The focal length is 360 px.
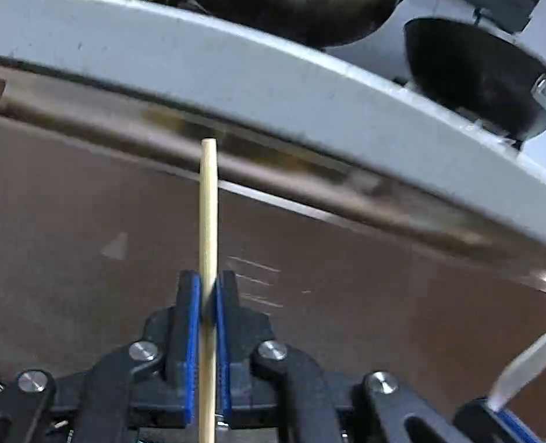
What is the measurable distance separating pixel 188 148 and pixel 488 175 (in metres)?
0.19

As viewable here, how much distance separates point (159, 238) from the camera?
201 mm

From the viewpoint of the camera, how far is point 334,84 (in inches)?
6.71

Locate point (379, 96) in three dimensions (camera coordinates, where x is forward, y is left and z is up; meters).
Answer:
(0.175, -0.058, 0.064)

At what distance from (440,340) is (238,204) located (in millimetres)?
207

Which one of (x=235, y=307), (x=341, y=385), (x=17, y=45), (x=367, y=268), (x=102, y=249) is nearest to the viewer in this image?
(x=341, y=385)

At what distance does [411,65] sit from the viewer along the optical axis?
52.2cm

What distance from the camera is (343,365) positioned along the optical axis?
0.26 metres

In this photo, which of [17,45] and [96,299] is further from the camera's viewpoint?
[96,299]

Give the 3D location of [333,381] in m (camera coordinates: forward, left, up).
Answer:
(0.077, -0.015, -0.037)

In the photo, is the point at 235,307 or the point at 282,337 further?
the point at 282,337

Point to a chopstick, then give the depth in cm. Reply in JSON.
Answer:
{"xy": [208, 214], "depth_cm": 12.4}

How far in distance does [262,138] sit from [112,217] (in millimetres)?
98

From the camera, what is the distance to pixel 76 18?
140mm

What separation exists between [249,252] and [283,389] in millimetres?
138

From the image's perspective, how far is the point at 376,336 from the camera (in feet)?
0.82

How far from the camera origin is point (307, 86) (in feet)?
0.56

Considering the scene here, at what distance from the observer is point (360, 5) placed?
36.9cm
